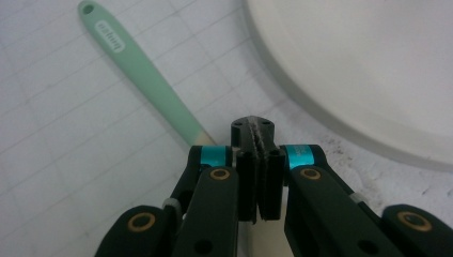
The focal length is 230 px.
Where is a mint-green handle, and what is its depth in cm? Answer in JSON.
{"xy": [107, 31], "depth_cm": 12.7}
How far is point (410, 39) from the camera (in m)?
0.107
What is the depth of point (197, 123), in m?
0.116
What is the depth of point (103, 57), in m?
0.129
